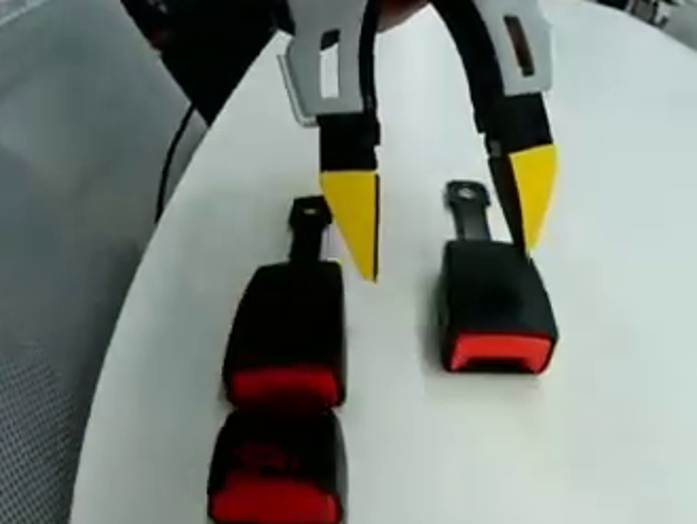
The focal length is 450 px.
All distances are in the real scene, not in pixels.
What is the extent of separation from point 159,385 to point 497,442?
169 mm

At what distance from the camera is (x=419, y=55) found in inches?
21.91

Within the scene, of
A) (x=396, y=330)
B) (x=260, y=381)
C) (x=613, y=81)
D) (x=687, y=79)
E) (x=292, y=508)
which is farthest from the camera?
(x=687, y=79)

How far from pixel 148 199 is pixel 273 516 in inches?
11.79

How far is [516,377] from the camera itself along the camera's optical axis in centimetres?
20.1

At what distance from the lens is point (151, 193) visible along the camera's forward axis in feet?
1.187

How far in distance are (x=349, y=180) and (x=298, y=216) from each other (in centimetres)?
12.2

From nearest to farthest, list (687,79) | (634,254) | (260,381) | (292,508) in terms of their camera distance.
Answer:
(292,508) → (260,381) → (634,254) → (687,79)

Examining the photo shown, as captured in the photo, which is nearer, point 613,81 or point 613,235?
point 613,235

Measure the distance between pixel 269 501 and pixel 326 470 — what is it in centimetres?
2.4

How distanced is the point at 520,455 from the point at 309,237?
17.2 centimetres

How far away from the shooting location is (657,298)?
0.773 feet

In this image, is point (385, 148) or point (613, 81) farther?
point (613, 81)

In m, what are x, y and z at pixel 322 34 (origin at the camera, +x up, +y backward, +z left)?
(0.089, -0.157, 0.013)

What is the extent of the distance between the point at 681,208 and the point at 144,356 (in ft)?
1.376

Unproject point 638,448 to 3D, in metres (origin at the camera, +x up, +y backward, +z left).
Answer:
(-0.083, -0.167, -0.139)

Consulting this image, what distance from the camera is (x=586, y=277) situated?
0.249m

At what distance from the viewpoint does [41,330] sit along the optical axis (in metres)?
0.227

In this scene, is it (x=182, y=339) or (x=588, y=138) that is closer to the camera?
(x=182, y=339)

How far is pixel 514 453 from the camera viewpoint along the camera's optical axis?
0.173m

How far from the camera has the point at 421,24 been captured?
70.9cm

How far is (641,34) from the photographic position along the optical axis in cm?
93.6

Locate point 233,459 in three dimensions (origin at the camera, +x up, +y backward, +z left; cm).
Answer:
(-6.9, -14.8, 4.4)
